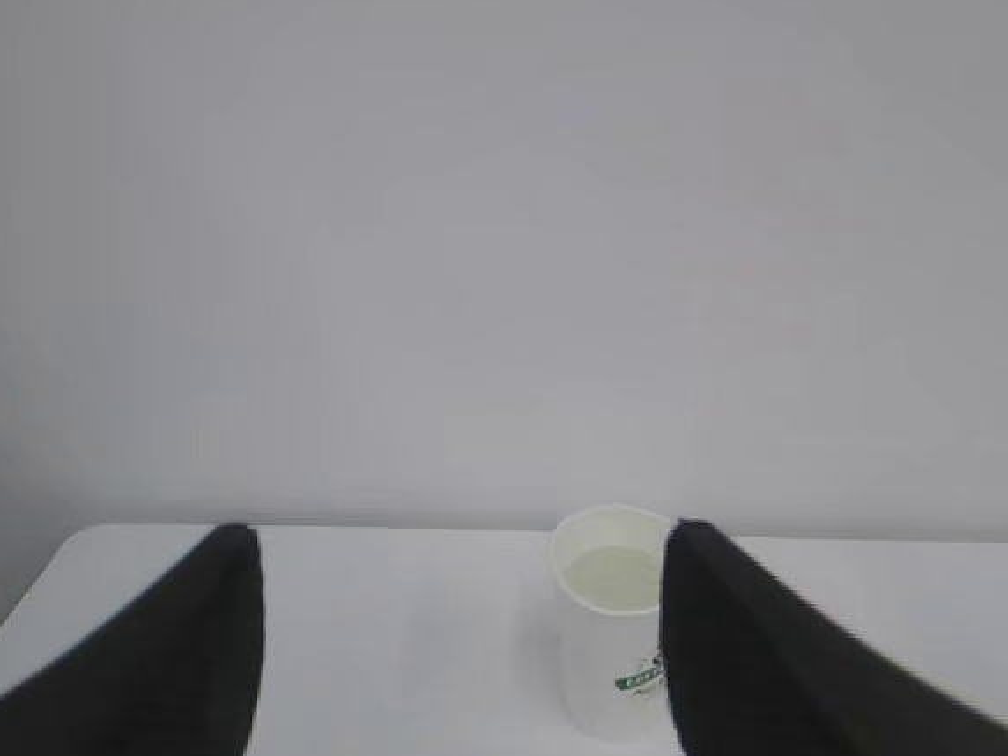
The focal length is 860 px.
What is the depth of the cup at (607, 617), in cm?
48.0
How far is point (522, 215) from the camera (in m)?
0.554
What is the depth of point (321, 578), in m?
0.634
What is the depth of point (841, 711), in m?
0.075
